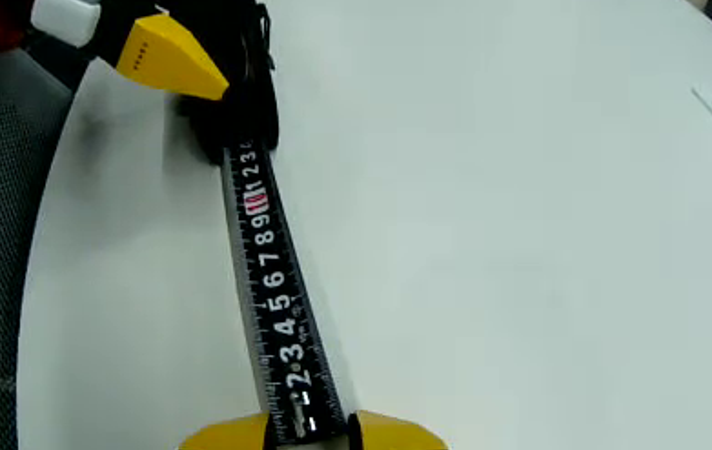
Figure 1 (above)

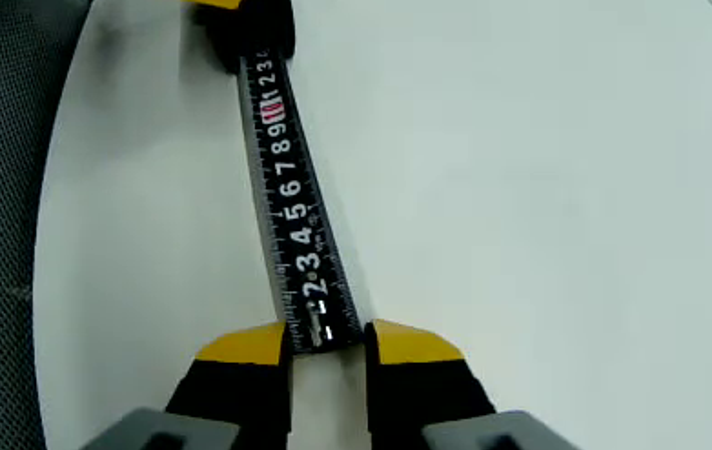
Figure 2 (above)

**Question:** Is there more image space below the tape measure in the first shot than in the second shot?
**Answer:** No.

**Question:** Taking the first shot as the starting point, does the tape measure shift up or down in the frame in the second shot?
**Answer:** Up.

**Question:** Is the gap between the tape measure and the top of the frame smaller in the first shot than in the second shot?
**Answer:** No.

